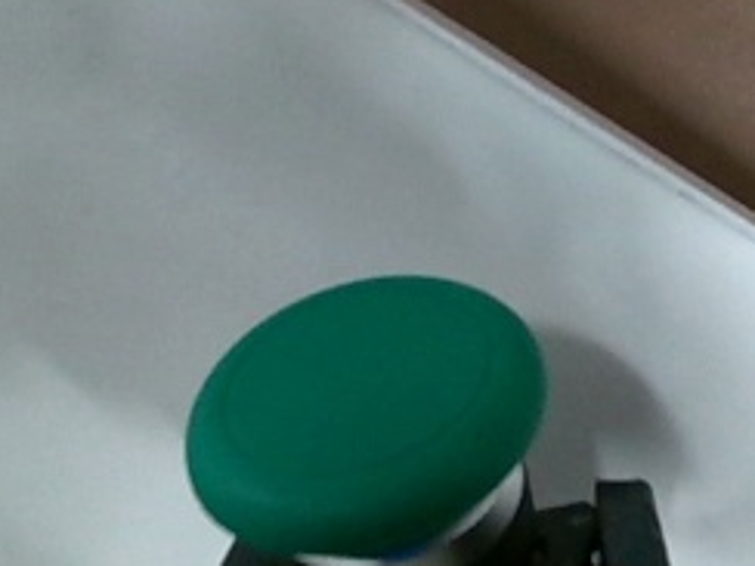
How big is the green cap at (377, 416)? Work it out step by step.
Real size ~ 3.8 cm
Edges: (194, 477), (541, 362)
Apparent size = sqrt((541 - 194)**2 + (477 - 362)**2) = 366 px
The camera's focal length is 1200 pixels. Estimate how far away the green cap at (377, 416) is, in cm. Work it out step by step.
Depth = focal length * real size / apparent size = 1200 * 3.8 / 366 = 12.5 cm
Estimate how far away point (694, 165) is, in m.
0.244
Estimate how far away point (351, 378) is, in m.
0.131
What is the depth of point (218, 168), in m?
0.187
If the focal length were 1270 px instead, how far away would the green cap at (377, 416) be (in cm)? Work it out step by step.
Depth = focal length * real size / apparent size = 1270 * 3.8 / 366 = 13.2 cm
